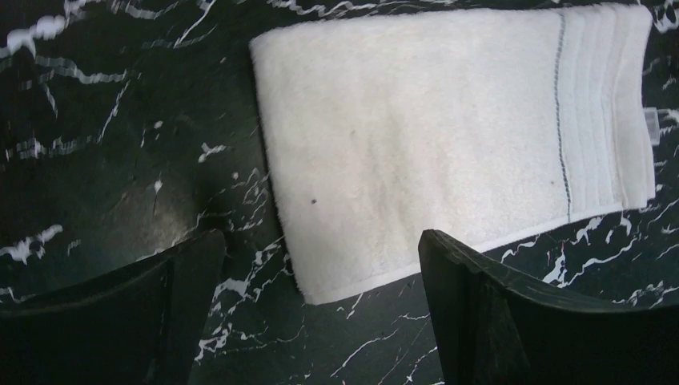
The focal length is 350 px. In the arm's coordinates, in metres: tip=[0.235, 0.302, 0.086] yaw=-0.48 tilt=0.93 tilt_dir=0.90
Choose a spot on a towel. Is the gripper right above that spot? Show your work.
Towel: at (453, 122)
Going straight down, the gripper lands at: (302, 228)
Gap right in the image ≈ 0.099 m
Gap up in the image ≈ 0.066 m
Image right, in the arm's axes = (cos(yaw), sin(yaw)) = (cos(-0.48), sin(-0.48)) = (0.887, -0.462)
Image up, in the arm's axes = (-sin(yaw), cos(yaw)) = (0.462, 0.887)
Move = gap right * image right + gap up * image up = 0.099 * (0.887, -0.462) + 0.066 * (0.462, 0.887) = (0.118, 0.013) m
Target = tip + move = (0.235, 0.302) + (0.118, 0.013) = (0.353, 0.315) m
Distance to move = sqrt(0.118^2 + 0.013^2) = 0.119 m
Lined up (within 0.02 m)? 0.119 >= 0.02, so no
